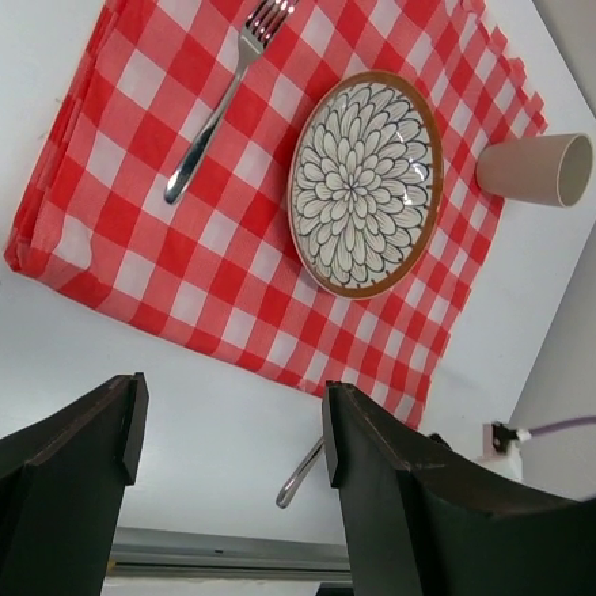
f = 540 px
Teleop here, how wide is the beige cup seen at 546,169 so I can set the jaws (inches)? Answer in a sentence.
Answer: The beige cup seen at 546,169 is roughly 3 inches across.
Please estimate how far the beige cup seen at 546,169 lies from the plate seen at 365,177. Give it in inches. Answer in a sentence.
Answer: The direct distance between the beige cup seen at 546,169 and the plate seen at 365,177 works out to 8 inches.
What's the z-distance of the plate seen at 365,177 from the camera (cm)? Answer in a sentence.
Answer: From the lens, the plate seen at 365,177 is about 52 centimetres away.
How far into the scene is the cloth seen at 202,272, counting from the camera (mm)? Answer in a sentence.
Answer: The cloth seen at 202,272 lies at roughly 445 millimetres from the camera.
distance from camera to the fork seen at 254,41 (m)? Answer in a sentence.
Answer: The z-distance from the camera to the fork seen at 254,41 is 0.42 metres.
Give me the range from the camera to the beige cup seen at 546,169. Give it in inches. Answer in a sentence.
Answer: The distance from the camera to the beige cup seen at 546,169 is 22 inches.
